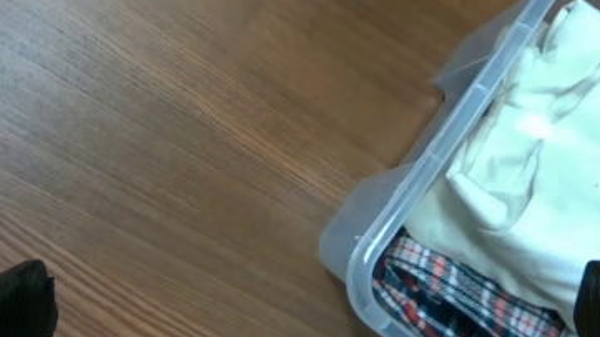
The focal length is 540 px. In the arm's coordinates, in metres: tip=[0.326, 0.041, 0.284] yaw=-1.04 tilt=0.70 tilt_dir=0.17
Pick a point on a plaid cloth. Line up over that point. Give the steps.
Plaid cloth: at (494, 334)
Where the gripper would land: (195, 222)
Gap right in the image: about 0.189 m
Gap up in the image: about -0.068 m
Image right, in the arm's axes = (cos(yaw), sin(yaw)) = (cos(-1.04), sin(-1.04)) = (0.506, -0.862)
Image up, in the arm's axes = (-sin(yaw), cos(yaw)) = (0.862, 0.506)
Move = gap right * image right + gap up * image up = 0.189 * (0.506, -0.862) + (-0.068) * (0.862, 0.506) = (0.037, -0.197) m
Target = tip + move = (0.326, 0.041) + (0.037, -0.197) = (0.363, -0.156) m
Distance to move = sqrt(0.037^2 + (-0.197)^2) = 0.200 m
Lined up before the move (within 0.02 m)? 0.200 >= 0.02, so no
